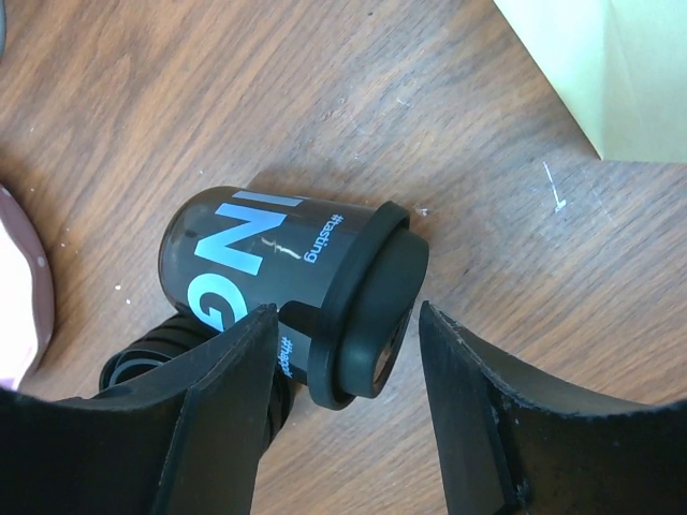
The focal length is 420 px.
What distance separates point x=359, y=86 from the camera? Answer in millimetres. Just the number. 203
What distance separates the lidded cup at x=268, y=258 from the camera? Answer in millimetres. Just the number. 160
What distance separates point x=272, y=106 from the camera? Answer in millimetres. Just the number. 215
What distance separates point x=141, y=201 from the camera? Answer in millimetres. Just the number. 245
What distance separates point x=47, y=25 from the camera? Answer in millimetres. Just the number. 230
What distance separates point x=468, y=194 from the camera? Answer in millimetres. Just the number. 205
